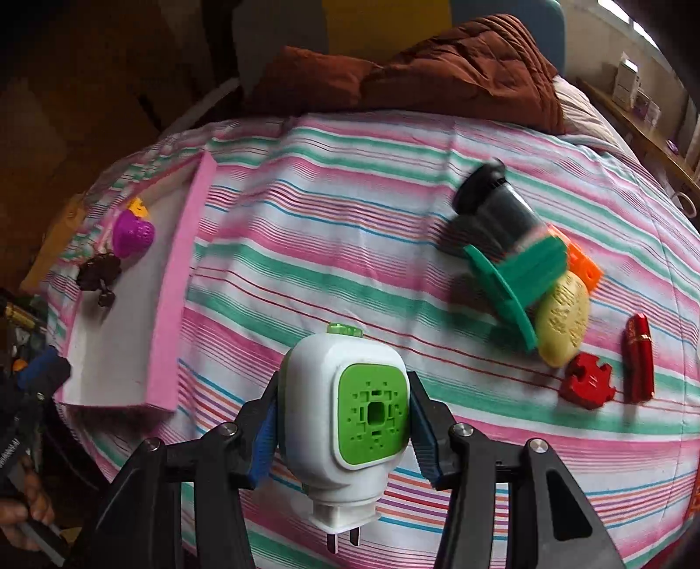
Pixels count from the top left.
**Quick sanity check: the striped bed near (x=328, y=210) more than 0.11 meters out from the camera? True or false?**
true

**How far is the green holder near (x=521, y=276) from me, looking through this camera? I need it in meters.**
Close to 0.129 meters.

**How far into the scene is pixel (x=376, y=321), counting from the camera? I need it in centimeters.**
16.7 centimeters, roughly.

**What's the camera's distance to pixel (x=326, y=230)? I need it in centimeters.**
About 20.6 centimeters.

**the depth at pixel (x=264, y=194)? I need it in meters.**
0.222 meters, roughly.

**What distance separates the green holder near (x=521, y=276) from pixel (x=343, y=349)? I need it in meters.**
Approximately 0.114 meters.

